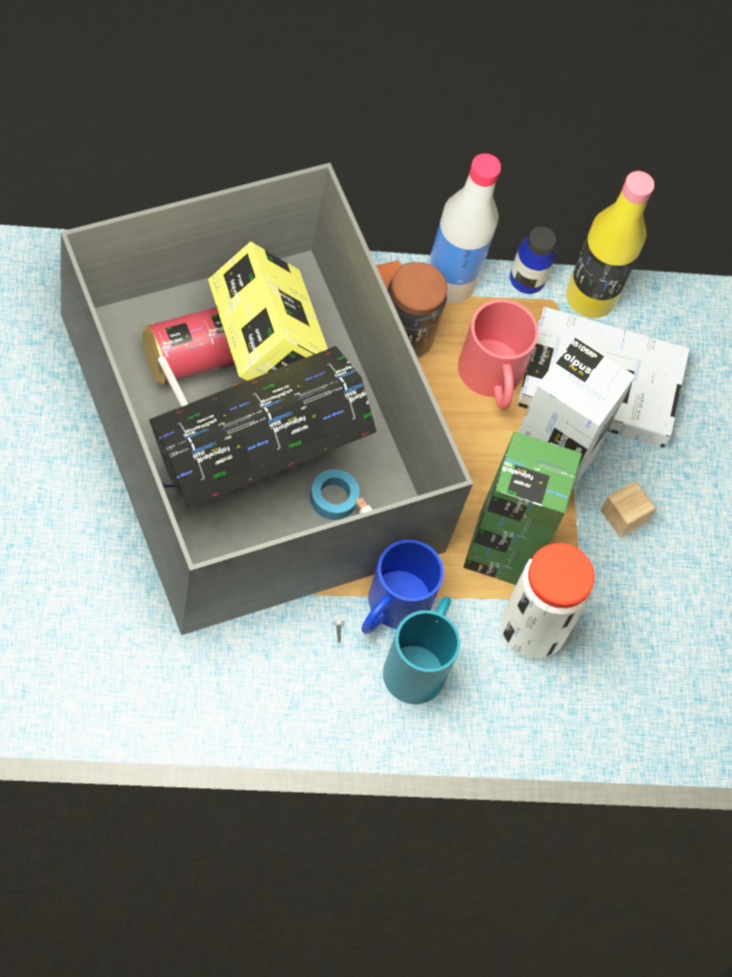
Tell me if the cube at <627, 509> is beyond 600cm from the camera. Answer yes or no. no
Which object, the mug at <498, 349> or the point at <384, 141>, has more distance to the camera? Reply in plain English. My answer is the point at <384, 141>.
How far back from the lens is the pen at <172, 382>? Reply in plain English. I'd say 223cm.
What depth does the camera see the box at <521, 507> at? Reply in plain English. It's roughly 210cm from the lens.
camera distance: the point at <195, 501> less than the point at <354, 184>? Answer yes or no. yes
The point at <342, 757> closer than 90cm to the lens? Answer yes or no. no
